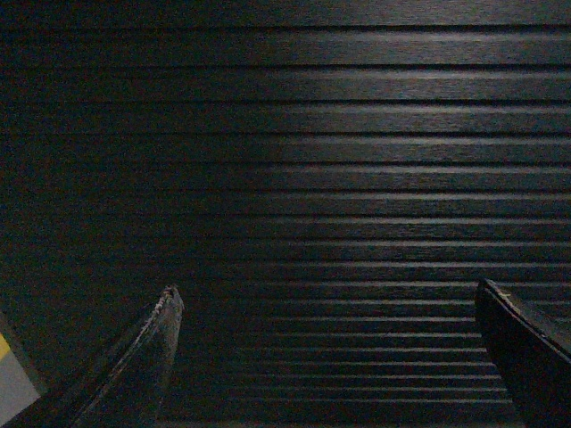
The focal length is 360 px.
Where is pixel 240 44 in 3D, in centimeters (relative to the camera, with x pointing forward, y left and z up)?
(22.9, 3.4, 11.4)

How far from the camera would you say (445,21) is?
0.223 m

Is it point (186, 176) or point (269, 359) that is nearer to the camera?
point (186, 176)

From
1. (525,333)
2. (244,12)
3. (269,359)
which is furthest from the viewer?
(269,359)

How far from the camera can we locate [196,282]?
1.067 ft

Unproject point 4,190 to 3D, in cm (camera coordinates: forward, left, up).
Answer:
(28.2, 22.9, 2.5)

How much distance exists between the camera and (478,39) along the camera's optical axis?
227 mm

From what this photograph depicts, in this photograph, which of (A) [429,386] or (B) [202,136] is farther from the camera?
(A) [429,386]

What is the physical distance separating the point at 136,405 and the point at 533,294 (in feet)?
1.116

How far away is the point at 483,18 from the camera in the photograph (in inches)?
8.71

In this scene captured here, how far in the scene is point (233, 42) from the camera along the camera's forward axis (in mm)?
229

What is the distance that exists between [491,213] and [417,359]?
179mm

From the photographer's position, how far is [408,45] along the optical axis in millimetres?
229

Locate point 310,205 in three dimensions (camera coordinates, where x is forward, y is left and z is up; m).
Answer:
(0.288, -0.014, 0.013)

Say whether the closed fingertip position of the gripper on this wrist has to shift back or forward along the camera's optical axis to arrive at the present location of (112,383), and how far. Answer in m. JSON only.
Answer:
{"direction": "back", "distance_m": 0.031}

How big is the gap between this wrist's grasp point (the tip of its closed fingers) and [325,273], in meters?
0.224

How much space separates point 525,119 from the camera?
0.254 m

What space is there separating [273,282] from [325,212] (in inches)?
3.32

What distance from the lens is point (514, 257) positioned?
307mm

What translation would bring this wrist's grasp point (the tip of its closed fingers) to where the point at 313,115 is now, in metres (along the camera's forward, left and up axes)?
(0.153, -0.005, 0.098)

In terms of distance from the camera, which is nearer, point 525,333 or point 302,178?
point 525,333

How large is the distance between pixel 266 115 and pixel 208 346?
24.3 centimetres

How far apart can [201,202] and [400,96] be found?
0.552 feet

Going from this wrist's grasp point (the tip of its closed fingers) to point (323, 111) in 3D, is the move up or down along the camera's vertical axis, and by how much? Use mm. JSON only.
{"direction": "up", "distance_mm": 101}

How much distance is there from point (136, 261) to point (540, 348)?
1.004 feet

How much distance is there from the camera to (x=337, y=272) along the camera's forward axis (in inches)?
12.69

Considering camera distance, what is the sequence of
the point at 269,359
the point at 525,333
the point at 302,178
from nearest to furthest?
1. the point at 525,333
2. the point at 302,178
3. the point at 269,359
